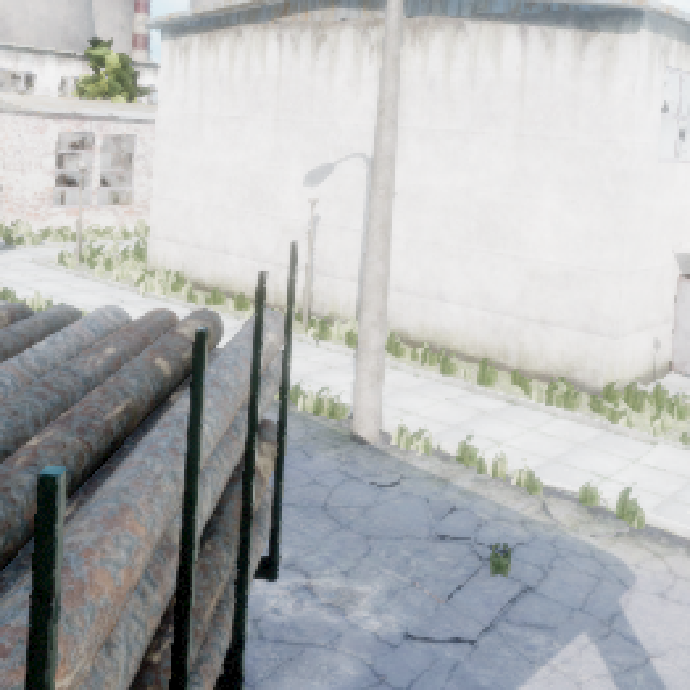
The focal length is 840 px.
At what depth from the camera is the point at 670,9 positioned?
606 inches

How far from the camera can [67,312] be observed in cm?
705

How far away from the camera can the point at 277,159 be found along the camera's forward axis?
23305mm

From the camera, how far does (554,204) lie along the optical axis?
1749cm

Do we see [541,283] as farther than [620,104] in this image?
Yes

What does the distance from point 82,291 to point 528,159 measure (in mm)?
13966

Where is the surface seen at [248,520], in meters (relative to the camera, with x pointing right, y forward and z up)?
(-0.52, 5.35, -0.95)

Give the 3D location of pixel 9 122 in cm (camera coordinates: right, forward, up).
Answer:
(-1397, 3609, 956)

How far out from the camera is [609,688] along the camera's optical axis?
8.65 metres

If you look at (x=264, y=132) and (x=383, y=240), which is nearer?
(x=383, y=240)

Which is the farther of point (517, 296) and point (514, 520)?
point (517, 296)

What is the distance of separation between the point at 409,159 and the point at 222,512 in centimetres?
1564

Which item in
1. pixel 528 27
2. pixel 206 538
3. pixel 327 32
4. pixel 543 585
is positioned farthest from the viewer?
pixel 327 32

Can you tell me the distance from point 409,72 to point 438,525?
1191cm

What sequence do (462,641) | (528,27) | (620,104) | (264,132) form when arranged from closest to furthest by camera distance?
(462,641)
(620,104)
(528,27)
(264,132)

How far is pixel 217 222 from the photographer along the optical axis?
1002 inches

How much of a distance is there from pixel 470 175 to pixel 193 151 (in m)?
10.4

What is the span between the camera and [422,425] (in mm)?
15543

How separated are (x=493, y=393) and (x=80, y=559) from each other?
14613 millimetres

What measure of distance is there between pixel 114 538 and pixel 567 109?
51.7 ft

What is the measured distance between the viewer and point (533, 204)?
17860mm

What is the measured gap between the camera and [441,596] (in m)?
10.1

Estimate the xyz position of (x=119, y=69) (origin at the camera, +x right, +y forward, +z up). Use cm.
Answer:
(-1429, 5336, 1775)
